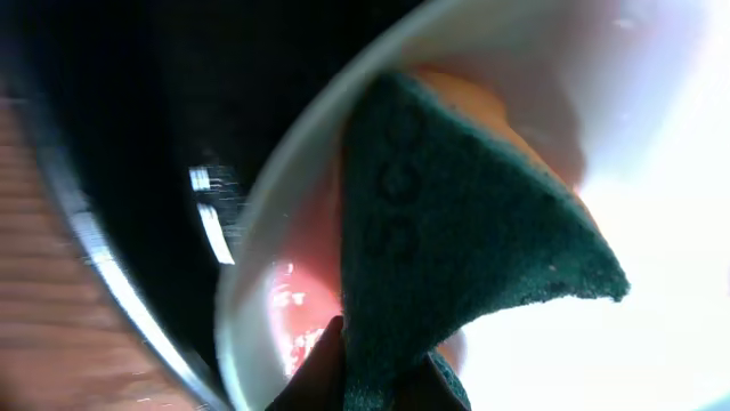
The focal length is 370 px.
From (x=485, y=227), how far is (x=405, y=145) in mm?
22

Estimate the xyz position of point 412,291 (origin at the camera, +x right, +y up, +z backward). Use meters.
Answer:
(0.009, -0.017, -0.072)

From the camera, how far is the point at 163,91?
8.1 centimetres

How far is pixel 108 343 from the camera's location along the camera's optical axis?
0.113 m

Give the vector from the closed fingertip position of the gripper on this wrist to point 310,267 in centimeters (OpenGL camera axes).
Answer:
(-1.5, 1.7, -0.7)

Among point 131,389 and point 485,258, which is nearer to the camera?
point 485,258

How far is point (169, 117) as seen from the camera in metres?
0.083

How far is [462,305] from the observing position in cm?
7.0

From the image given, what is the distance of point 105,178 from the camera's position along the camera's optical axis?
0.087 metres

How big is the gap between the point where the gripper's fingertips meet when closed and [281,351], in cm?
3.1

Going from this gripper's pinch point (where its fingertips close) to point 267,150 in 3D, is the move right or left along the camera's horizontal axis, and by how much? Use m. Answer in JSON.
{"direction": "left", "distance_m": 0.023}

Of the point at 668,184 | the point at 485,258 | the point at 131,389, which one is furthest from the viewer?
the point at 131,389

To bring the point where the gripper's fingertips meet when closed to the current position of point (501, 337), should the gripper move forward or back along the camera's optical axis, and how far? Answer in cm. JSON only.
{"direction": "forward", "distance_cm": 2.9}

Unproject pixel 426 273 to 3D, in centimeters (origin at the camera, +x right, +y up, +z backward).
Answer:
(1.1, -1.3, -7.2)

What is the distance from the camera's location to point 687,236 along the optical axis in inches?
4.27

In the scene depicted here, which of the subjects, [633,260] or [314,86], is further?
[633,260]

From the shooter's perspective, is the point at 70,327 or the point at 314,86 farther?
the point at 70,327

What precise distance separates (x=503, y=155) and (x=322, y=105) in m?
0.039

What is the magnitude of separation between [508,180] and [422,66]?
0.107 ft

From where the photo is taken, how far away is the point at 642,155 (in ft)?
0.326

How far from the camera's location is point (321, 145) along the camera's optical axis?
3.37 inches

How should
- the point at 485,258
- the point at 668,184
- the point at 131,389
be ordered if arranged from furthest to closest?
the point at 131,389, the point at 668,184, the point at 485,258

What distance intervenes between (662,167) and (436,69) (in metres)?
0.070

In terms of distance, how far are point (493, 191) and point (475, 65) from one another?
3.3 centimetres

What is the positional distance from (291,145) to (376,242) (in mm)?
30

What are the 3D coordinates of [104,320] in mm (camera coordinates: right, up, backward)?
(-78, -34, -109)

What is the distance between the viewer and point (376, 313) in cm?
7.2
